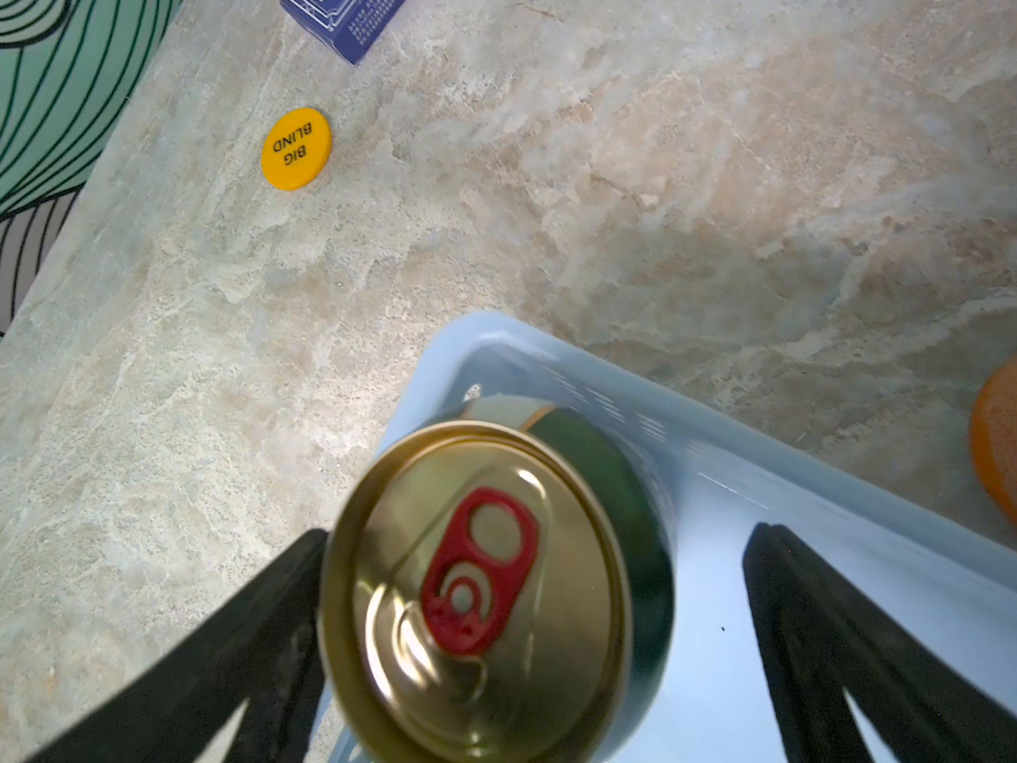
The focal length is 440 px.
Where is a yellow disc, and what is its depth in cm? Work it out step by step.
Position in the image: (298, 142)
Endpoints: (273, 184), (320, 114)
Size in pixels = sqrt((320 - 273)^2 + (184 - 114)^2) = 84 px
Actual size ≈ 5.1 cm
Depth = focal length * actual size / size in pixels = 440 * 5.1 / 84 = 26.7 cm
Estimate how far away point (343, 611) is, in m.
0.08
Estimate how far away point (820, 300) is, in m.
0.17
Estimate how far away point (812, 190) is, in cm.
18.2
